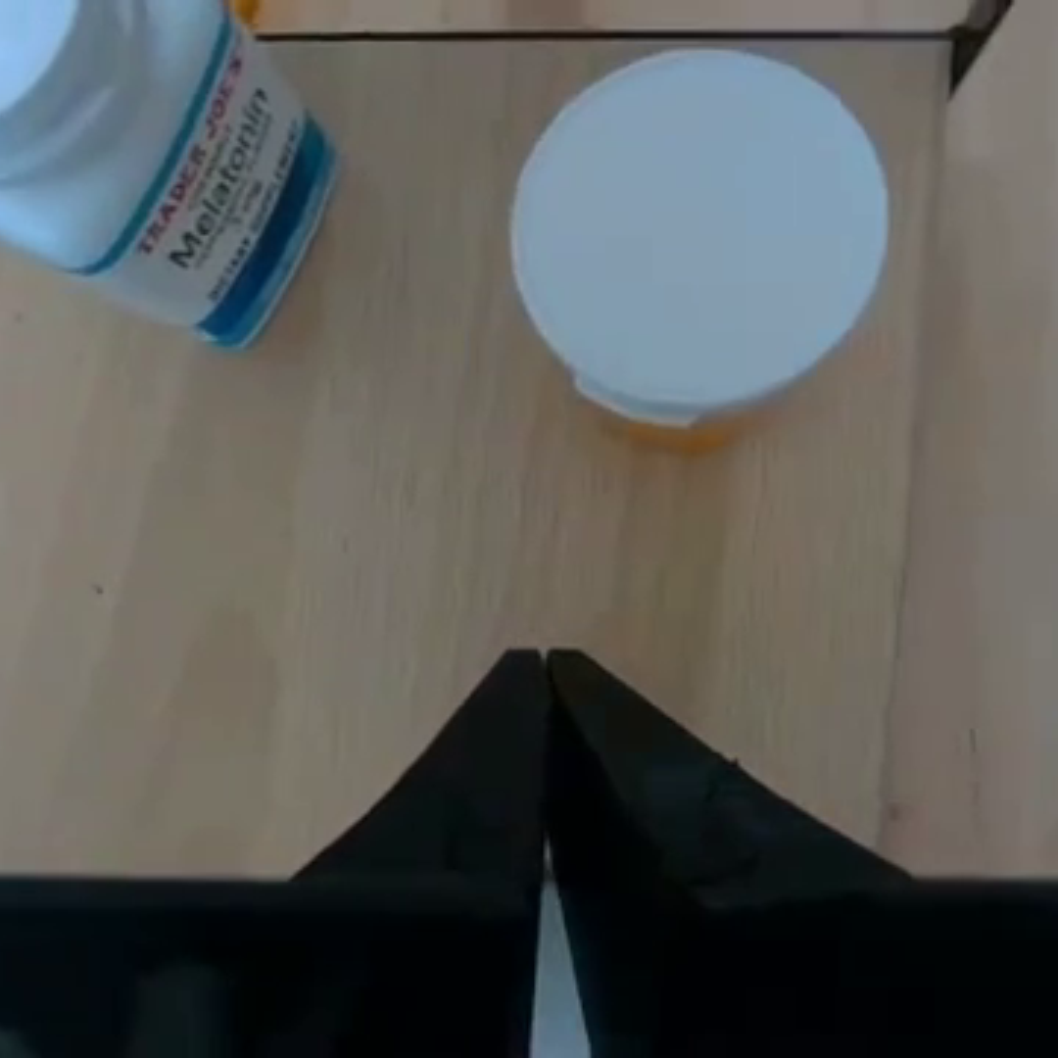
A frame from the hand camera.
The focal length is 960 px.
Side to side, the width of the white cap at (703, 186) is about 4.4 cm.
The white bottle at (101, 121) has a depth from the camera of 12.5 cm.
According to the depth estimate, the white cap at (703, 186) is 11.4 cm from the camera.
